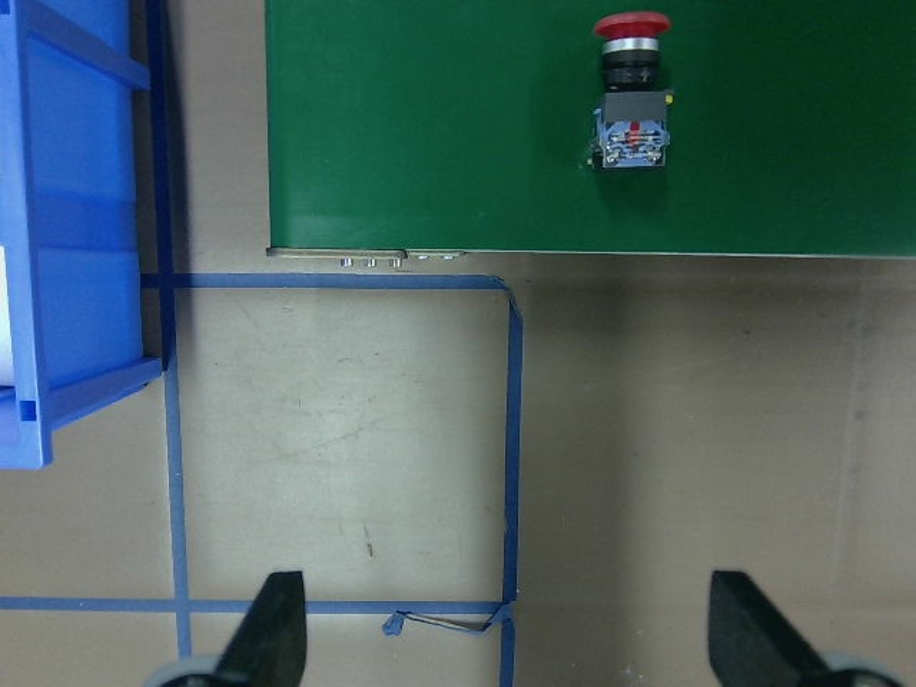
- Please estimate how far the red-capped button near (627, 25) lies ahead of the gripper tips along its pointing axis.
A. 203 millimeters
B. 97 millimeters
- A. 203 millimeters
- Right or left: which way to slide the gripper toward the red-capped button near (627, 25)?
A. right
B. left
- A. right
